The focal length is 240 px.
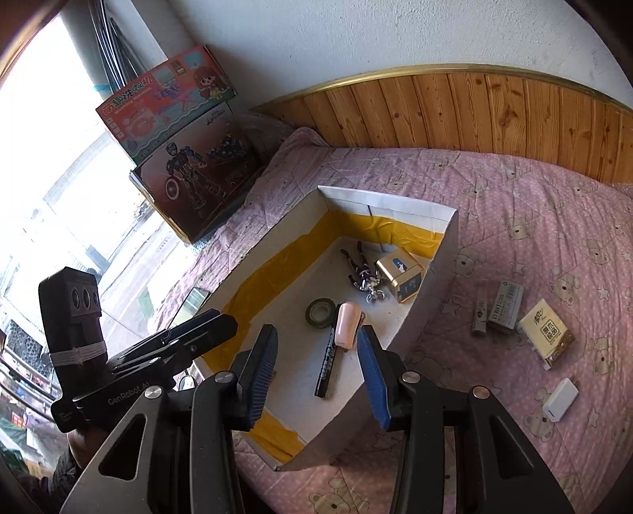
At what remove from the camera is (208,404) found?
62mm

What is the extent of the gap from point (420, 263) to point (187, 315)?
0.50 m

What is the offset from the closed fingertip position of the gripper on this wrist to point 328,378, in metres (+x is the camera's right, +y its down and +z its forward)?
(0.015, 0.103, 0.157)

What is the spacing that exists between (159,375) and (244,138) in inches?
37.03

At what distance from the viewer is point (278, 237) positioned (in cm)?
35.2

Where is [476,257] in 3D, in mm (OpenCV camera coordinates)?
(243, -17, 313)

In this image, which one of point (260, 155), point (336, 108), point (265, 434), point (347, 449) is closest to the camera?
point (265, 434)

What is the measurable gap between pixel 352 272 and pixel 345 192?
0.423 feet

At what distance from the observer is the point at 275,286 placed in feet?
1.23

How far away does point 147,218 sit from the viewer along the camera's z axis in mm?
3876

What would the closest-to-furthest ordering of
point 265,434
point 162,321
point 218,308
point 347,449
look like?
point 265,434, point 347,449, point 218,308, point 162,321

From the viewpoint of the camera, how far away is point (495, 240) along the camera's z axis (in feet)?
1.01

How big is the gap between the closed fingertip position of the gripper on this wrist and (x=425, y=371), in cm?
19.7

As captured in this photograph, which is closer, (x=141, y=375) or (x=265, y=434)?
(x=141, y=375)

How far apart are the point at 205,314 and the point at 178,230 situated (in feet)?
2.07

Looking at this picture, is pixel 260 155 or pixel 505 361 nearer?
pixel 505 361

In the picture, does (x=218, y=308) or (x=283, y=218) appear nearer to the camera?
(x=218, y=308)

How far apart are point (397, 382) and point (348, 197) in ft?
0.99

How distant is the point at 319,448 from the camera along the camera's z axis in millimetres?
164

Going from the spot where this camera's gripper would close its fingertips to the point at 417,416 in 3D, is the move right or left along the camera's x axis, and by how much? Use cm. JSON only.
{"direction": "right", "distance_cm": 2.9}

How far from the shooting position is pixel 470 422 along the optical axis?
5.4cm

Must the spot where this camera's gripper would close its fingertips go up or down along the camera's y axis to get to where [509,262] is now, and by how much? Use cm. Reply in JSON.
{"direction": "up", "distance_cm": 4.5}

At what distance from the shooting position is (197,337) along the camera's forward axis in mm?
145

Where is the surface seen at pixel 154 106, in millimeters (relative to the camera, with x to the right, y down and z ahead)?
(-537, -539, 541)

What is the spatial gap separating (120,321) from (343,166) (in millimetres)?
1264

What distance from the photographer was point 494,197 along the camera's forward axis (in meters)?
0.36

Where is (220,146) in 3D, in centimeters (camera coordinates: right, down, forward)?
(-34.7, -44.2, 76.0)
